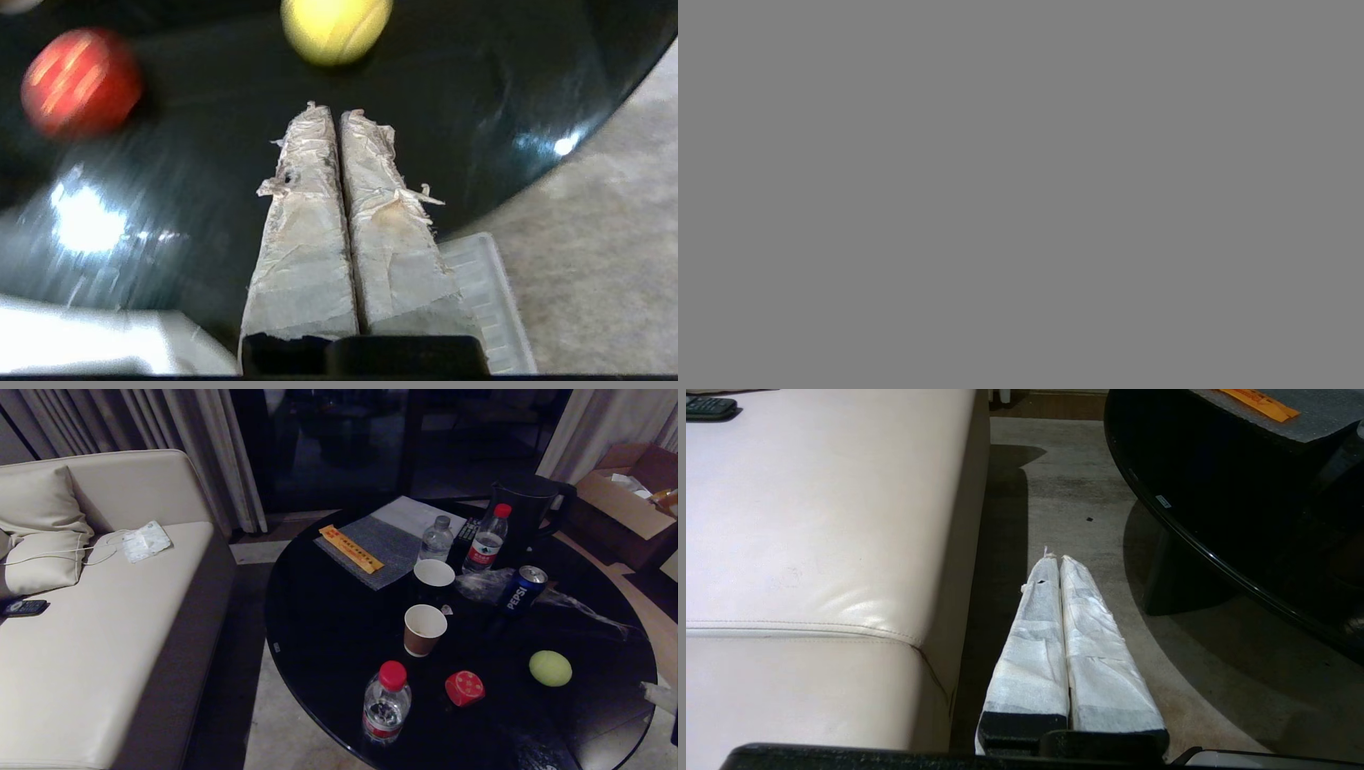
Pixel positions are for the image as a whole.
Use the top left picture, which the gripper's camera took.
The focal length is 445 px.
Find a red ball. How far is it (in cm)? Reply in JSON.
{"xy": [80, 81], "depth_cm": 28.4}
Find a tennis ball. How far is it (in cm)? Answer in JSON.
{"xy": [335, 3], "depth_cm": 27.2}
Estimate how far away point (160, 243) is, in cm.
31.0
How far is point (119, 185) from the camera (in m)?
0.320
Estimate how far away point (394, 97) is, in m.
0.320
